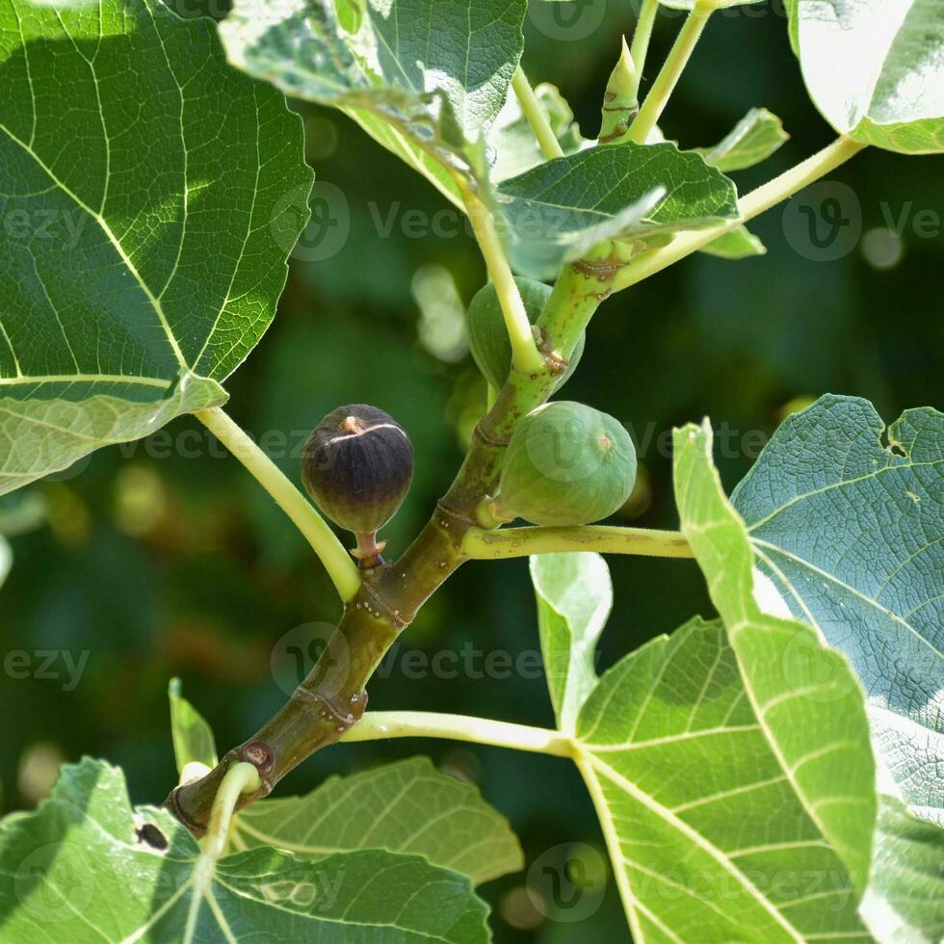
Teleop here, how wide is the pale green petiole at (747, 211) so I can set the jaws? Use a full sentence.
The pale green petiole at (747, 211) is roughly 0.005 metres across.
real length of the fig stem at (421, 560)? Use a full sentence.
Along its longest axis, the fig stem at (421, 560) measures 0.167 metres.
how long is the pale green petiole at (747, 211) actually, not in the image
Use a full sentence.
Measured along its longest side, the pale green petiole at (747, 211) is about 0.068 metres.
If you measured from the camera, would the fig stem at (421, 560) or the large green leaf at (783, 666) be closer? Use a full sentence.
The fig stem at (421, 560) and the large green leaf at (783, 666) differ in depth, and the closer of them is the large green leaf.
